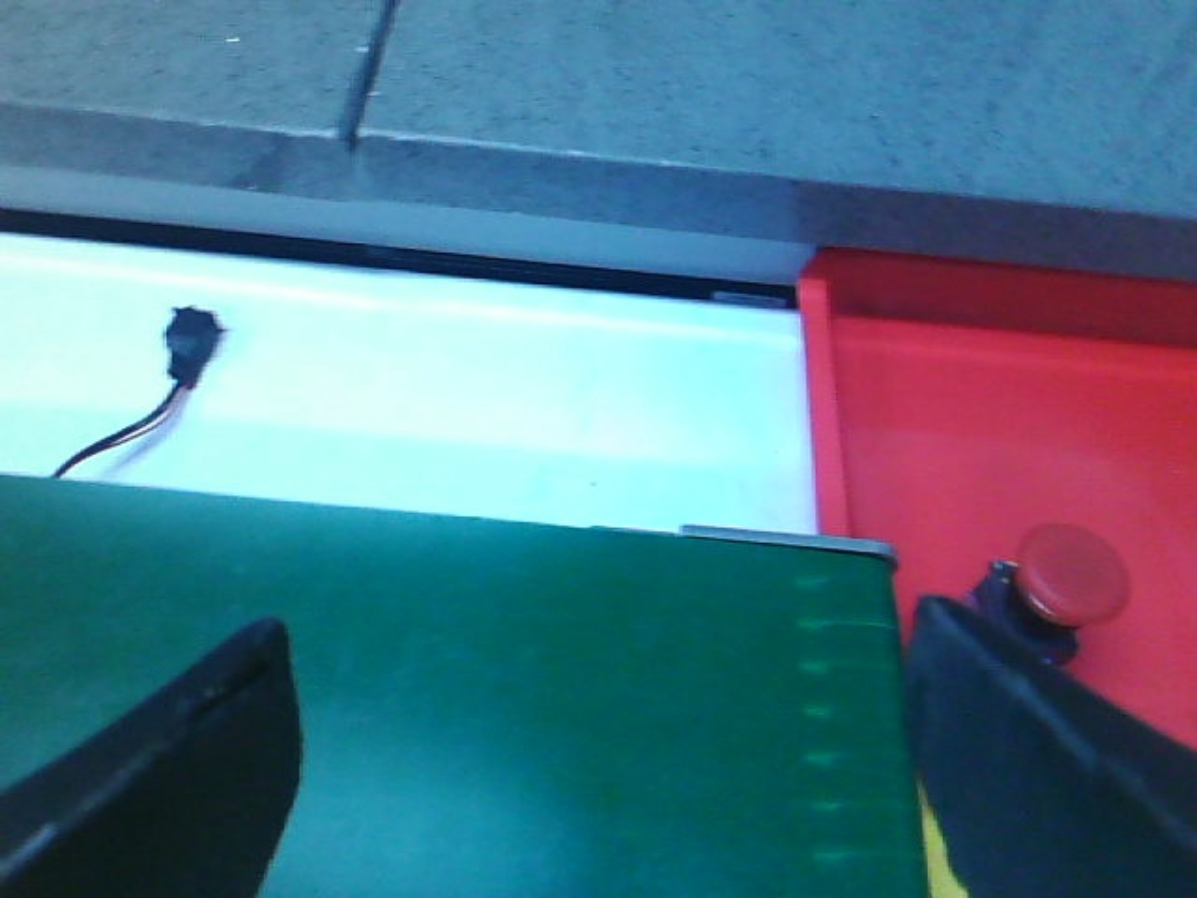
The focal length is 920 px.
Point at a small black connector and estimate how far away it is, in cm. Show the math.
Position in the image: (193, 335)
Edge pixels: (174, 379), (202, 311)
Apparent size = √((202 - 174)² + (379 - 311)²) = 74 px
Real size ≈ 3.5 cm
Distance from the camera = focal length · real size / apparent size = 920 · 3.5 / 74 = 43.5 cm
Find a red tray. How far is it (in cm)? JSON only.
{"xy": [995, 401], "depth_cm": 45.7}
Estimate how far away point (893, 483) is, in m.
0.427
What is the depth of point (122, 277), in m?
0.475
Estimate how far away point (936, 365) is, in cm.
46.7
